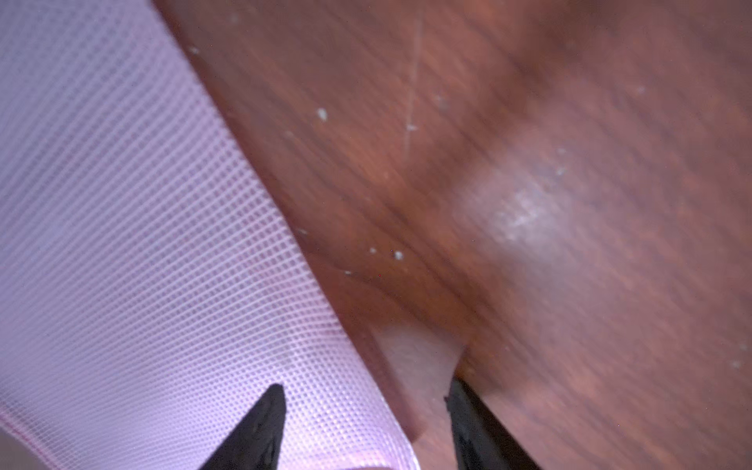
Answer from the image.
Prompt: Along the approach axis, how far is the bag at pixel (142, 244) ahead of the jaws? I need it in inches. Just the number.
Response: 0.7

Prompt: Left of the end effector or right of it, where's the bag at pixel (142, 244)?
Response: left

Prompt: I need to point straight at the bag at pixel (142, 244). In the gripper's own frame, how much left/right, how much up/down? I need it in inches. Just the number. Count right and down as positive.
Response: (-3.1, -1.8)

